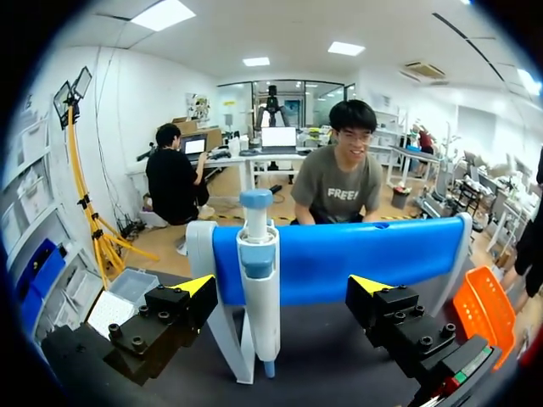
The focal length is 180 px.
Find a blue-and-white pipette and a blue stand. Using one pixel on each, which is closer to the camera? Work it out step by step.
Blue-and-white pipette: at (259, 280), depth ~ 9.5 cm
Blue stand: at (339, 255), depth ~ 12.6 cm
Depths: 9.5 < 12.6
Answer: blue-and-white pipette
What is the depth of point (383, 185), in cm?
295.5
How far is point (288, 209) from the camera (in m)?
2.24
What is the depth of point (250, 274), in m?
0.09
